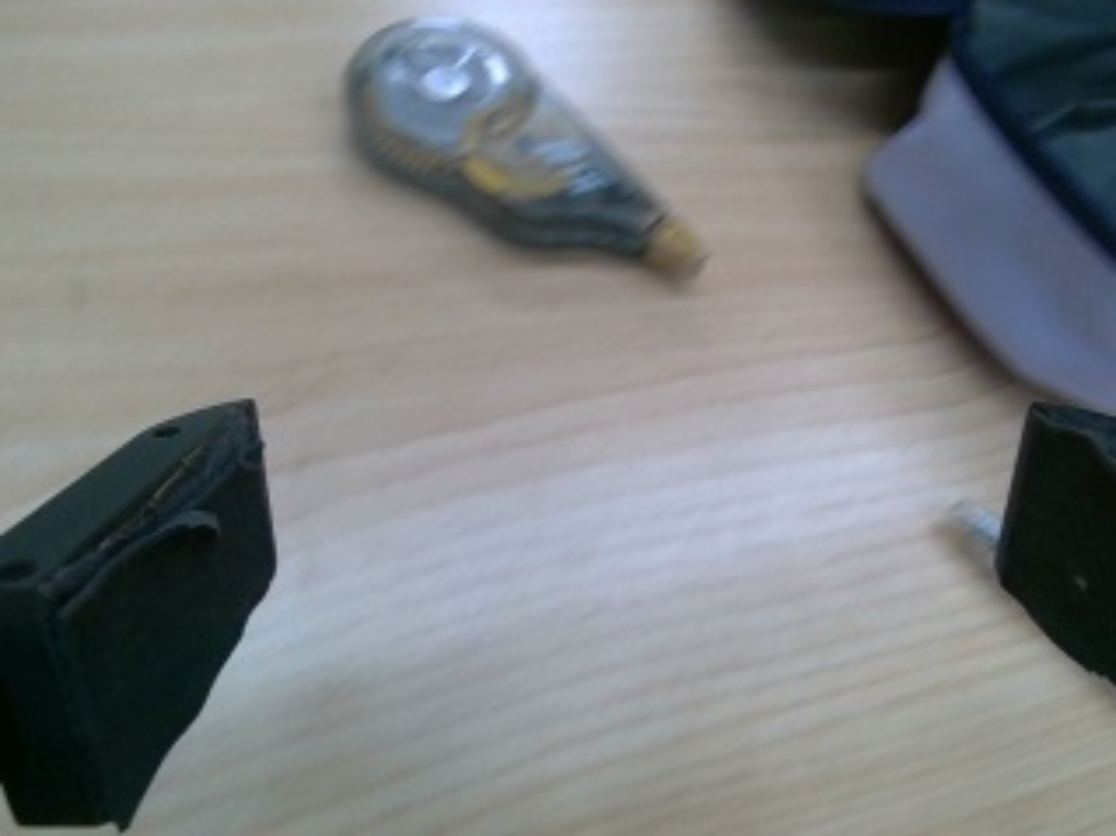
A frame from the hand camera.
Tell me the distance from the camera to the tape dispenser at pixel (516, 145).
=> about 0.184 m
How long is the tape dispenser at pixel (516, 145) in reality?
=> about 0.100 m
